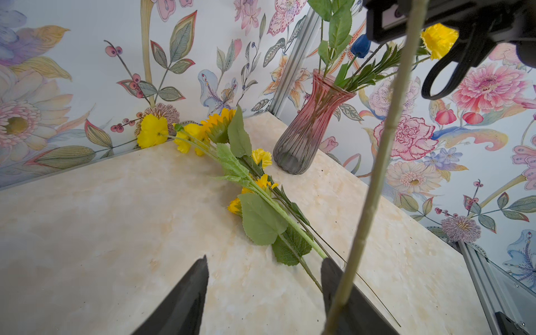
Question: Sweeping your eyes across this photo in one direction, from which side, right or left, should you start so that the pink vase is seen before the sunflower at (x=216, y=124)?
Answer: Right.

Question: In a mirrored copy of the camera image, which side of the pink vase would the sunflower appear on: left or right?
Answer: Right.

